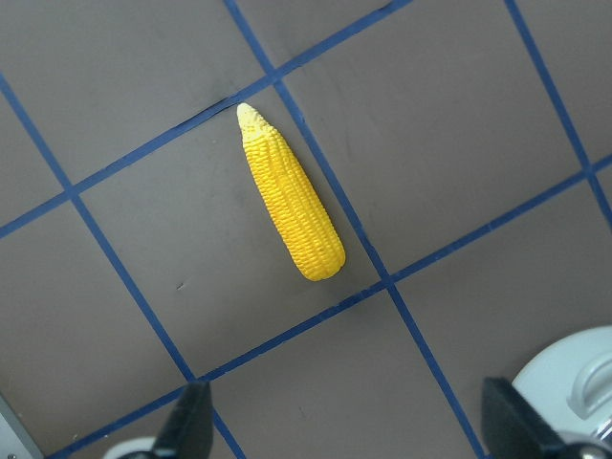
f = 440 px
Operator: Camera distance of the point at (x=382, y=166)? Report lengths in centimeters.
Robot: Approx. 45.4 cm
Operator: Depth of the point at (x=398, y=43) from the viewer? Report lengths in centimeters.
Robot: Approx. 43.7 cm
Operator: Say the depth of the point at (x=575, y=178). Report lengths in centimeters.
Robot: Approx. 45.9 cm
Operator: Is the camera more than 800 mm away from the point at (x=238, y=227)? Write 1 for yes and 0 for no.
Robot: 0
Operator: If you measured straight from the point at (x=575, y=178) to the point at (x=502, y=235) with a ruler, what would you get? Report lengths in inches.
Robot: Approx. 3.7 in
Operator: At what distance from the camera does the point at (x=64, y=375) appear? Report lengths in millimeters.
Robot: Approx. 478 mm
